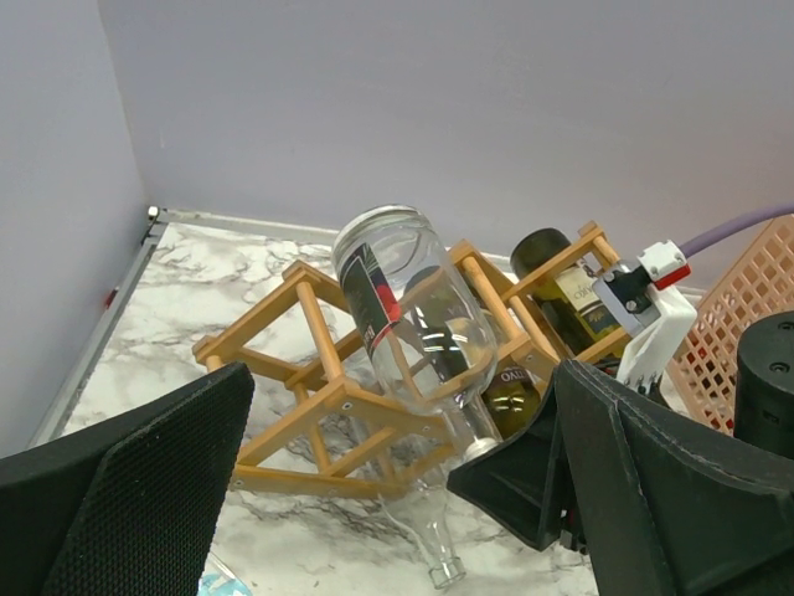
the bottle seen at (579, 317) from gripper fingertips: 43 cm.
